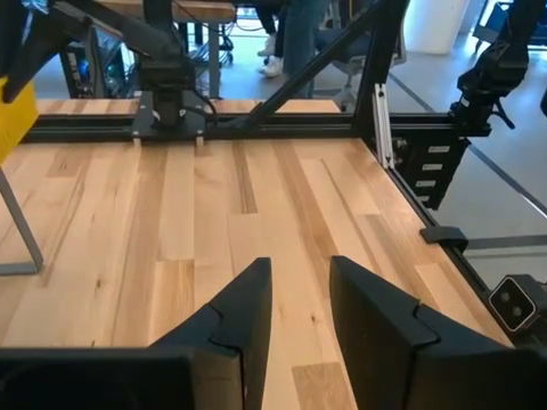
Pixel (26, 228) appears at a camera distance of 15 inches.
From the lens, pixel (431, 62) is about 156 inches away.
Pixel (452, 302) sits 16 inches from the camera.
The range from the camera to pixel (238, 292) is 3 inches.
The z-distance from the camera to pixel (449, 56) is 164 inches.
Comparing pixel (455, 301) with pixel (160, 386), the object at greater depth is pixel (455, 301).
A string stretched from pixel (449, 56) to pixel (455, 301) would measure 178 inches.
